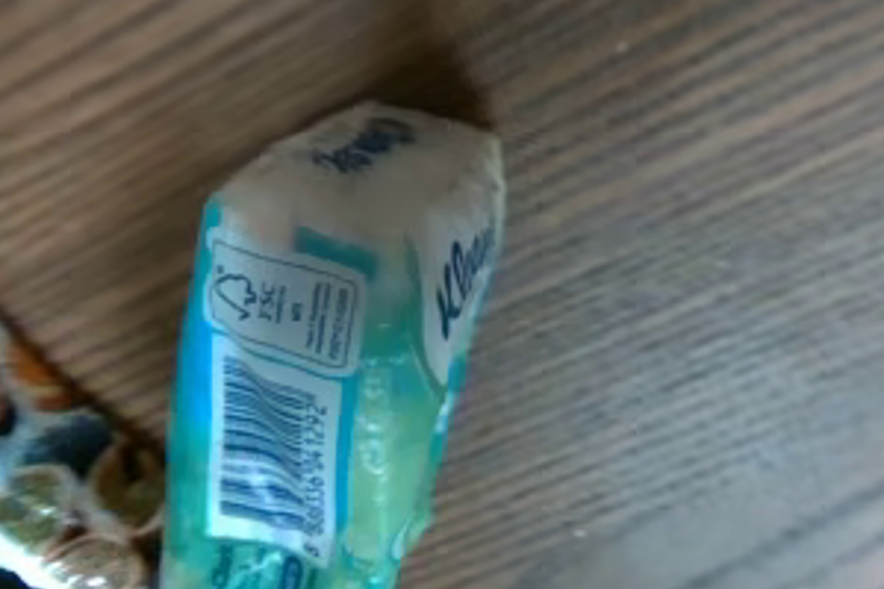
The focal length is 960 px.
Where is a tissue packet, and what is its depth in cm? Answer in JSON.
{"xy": [352, 225], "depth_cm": 10.1}
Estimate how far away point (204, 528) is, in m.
0.12
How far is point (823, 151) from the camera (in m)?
0.14
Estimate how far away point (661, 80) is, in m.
0.14
